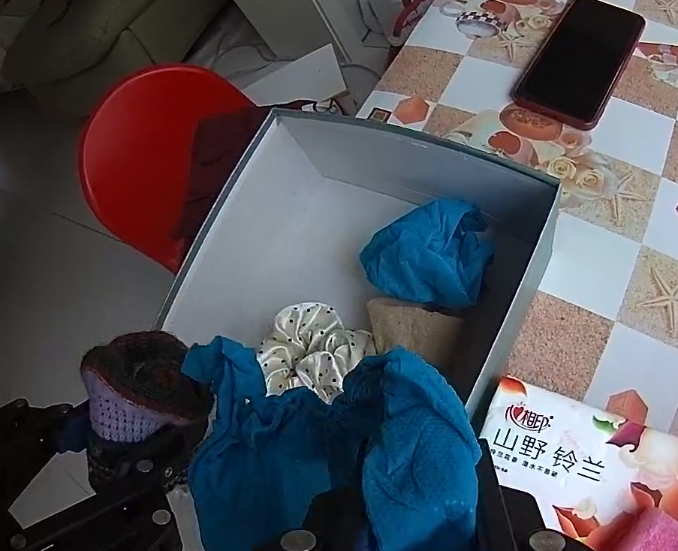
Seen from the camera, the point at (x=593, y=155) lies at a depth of 31.3 cm.
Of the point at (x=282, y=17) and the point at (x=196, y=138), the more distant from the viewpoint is the point at (x=282, y=17).
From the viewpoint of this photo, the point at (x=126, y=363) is 17.6 cm away.
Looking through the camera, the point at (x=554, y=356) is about 28.3 cm away.
